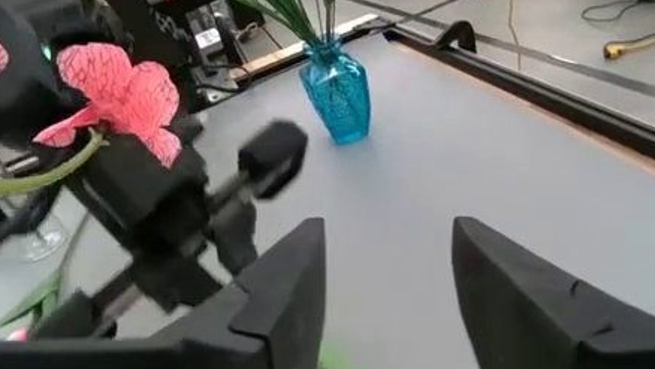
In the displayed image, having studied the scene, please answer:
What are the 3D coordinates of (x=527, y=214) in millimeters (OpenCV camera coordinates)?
(179, 27, 428)

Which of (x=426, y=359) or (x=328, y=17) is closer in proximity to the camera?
(x=426, y=359)

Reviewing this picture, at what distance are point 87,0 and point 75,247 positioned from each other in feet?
1.187

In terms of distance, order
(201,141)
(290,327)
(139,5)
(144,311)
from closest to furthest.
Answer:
(290,327) < (144,311) < (139,5) < (201,141)

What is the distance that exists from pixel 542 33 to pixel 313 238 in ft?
11.302

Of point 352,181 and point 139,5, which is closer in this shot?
point 352,181

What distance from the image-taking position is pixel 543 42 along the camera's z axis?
9.731 feet

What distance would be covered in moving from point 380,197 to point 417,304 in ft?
0.483

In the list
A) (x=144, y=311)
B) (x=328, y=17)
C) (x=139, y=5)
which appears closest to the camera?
(x=144, y=311)

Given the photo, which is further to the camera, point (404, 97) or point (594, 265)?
point (404, 97)

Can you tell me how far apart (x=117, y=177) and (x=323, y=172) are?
349 millimetres

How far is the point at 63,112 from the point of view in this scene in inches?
9.21

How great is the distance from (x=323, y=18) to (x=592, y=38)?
288.3 centimetres

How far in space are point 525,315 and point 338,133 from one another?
0.544m

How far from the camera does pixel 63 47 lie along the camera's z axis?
1.024ft

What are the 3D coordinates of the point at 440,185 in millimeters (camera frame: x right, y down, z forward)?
(116, 1, 495)

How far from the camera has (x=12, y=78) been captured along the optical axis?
21.9 cm

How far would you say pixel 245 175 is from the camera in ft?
1.009

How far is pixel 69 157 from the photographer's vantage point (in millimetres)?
235

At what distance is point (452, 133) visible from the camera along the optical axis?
22.27 inches

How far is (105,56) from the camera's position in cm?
23.2

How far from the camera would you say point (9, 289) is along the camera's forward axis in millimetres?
561

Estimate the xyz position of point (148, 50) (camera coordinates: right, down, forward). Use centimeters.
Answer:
(-25.1, -19.0, 68.2)
